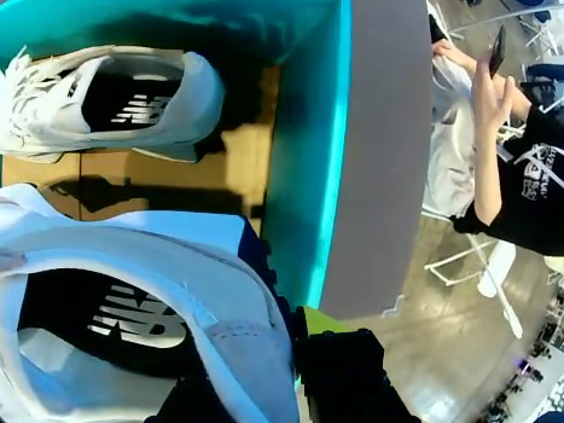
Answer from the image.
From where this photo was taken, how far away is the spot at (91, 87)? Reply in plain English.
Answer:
The distance from the camera to the spot at (91, 87) is 12.0 centimetres.
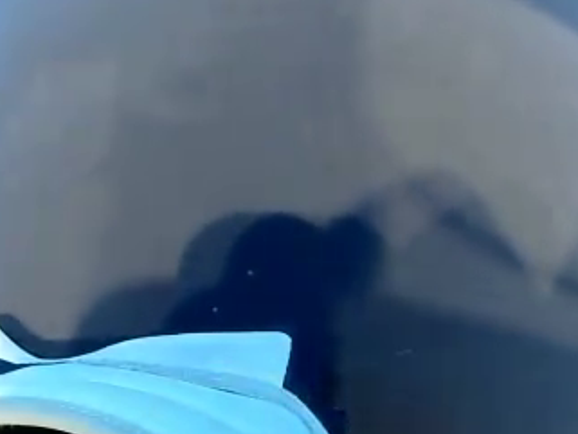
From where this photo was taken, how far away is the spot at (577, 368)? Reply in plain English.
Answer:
The distance from the camera to the spot at (577, 368) is 14.6 centimetres.
